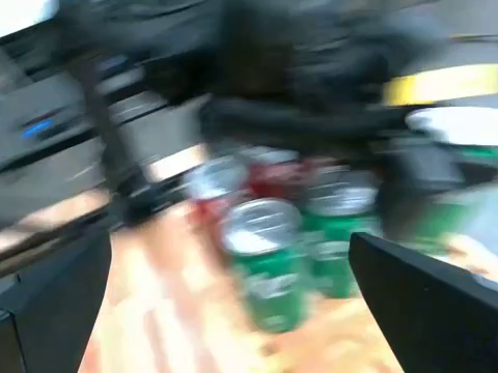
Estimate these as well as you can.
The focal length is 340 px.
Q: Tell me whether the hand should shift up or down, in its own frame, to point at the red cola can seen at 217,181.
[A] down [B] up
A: A
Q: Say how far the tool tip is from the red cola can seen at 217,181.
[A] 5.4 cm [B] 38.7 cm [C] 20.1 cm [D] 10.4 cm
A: C
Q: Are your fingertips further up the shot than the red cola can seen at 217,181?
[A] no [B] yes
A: A
